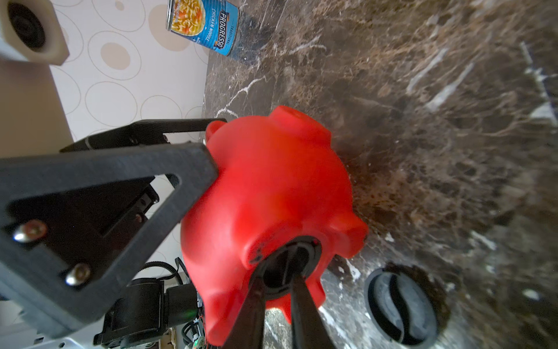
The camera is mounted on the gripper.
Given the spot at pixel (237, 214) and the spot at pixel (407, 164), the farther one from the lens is the spot at pixel (407, 164).
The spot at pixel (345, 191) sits ten centimetres from the camera.
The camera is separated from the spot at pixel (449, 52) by ten centimetres.
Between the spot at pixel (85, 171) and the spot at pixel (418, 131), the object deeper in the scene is the spot at pixel (418, 131).
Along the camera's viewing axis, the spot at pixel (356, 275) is thirteen centimetres out.
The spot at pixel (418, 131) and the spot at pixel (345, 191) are five centimetres apart.
